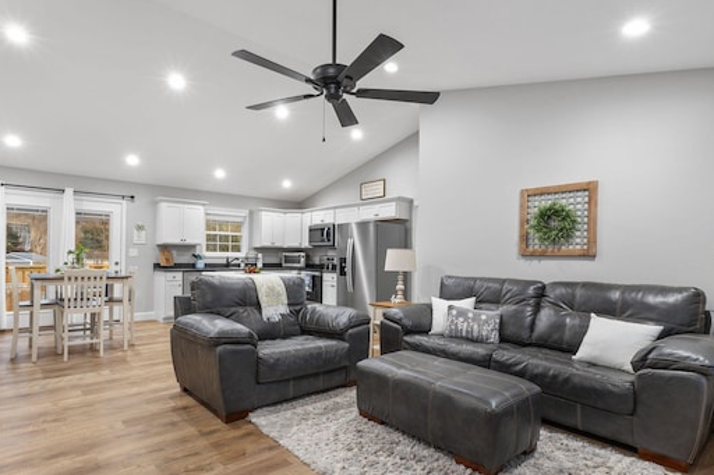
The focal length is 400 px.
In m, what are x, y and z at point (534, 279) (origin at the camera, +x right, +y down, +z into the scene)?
(1.71, 0.42, 3.96)

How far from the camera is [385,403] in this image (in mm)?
2439

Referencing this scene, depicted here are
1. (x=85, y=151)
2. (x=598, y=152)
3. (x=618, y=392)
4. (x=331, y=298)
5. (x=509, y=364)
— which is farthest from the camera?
(x=331, y=298)

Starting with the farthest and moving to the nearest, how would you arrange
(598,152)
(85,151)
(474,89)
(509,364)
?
1. (85,151)
2. (474,89)
3. (598,152)
4. (509,364)

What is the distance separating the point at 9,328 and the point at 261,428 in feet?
16.0

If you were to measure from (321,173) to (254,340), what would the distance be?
497 cm

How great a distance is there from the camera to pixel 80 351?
4.27 meters

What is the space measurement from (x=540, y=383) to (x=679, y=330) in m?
1.03

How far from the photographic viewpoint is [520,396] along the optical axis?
2115 mm

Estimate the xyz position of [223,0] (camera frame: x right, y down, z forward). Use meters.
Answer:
(-1.01, -1.77, 3.03)

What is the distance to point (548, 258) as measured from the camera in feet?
12.7

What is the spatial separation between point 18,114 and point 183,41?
7.48ft

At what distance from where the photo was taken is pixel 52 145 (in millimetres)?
4952

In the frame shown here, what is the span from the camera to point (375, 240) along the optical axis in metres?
5.94

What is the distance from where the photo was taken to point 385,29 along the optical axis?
3.26 meters

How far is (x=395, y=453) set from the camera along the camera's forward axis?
2.19 meters

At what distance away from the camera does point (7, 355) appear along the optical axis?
3.91 m

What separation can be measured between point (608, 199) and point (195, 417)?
3754mm

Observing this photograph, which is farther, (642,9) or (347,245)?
(347,245)

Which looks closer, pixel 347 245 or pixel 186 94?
pixel 186 94

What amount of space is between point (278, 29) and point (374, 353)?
3381 mm

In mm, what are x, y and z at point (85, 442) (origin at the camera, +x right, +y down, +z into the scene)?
(-1618, 1222, 2199)

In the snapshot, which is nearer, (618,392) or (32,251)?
(618,392)
